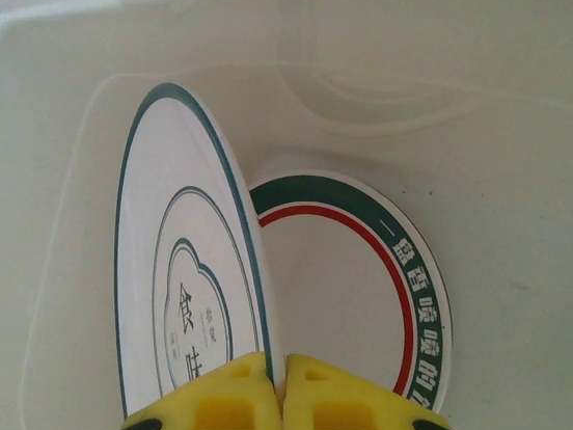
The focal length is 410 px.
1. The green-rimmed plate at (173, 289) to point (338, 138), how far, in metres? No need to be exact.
around 0.15 m
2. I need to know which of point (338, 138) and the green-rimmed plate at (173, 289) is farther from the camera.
point (338, 138)
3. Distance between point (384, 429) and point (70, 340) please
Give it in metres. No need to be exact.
around 0.23 m
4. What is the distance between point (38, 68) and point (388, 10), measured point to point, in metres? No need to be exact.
around 0.20 m
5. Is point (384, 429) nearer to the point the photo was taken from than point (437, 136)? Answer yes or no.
yes
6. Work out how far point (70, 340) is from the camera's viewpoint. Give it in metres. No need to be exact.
around 0.24 m
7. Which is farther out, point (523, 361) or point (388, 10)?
point (388, 10)
